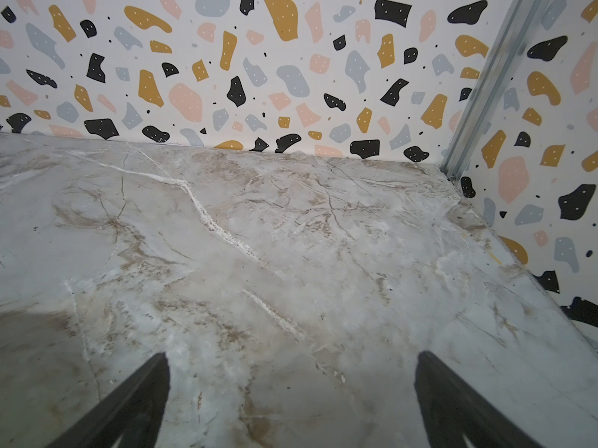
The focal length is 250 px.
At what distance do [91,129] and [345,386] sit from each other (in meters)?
0.578

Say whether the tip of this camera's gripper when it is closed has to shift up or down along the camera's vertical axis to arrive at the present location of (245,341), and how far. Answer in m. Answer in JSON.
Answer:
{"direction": "down", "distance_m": 0.037}

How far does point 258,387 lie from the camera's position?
17.5 cm

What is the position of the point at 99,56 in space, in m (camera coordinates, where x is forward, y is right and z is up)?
(0.394, -0.323, 0.255)

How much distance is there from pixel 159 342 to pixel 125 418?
139 millimetres

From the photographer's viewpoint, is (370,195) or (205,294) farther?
(370,195)

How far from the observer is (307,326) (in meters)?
0.212

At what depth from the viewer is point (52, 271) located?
0.745 feet

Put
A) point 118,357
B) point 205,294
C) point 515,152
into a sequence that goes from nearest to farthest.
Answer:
point 118,357, point 205,294, point 515,152

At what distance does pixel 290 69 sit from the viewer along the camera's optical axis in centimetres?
40.8

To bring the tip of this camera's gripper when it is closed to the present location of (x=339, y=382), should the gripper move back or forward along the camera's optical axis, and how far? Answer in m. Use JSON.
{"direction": "forward", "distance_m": 0.087}

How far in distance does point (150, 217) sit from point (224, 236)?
95mm

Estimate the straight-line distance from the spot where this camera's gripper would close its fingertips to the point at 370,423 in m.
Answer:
0.113

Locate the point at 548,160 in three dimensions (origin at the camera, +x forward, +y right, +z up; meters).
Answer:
(0.333, 0.322, 0.078)

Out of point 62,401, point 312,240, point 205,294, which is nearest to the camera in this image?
point 62,401

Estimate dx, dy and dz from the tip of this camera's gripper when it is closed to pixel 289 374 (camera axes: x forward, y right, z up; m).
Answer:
(0.088, -0.004, -0.053)

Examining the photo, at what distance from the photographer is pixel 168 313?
0.208m

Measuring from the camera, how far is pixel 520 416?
0.178 m

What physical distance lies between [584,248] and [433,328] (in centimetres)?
22.2

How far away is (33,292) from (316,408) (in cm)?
25.0

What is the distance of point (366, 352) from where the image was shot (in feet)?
0.656

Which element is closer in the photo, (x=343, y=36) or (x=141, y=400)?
(x=141, y=400)

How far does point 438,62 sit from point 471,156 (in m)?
0.166

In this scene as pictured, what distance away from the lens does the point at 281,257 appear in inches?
10.43

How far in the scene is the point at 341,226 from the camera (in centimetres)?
31.0

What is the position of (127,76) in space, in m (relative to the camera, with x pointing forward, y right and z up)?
(0.412, -0.288, 0.233)

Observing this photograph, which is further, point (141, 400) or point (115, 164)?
point (115, 164)
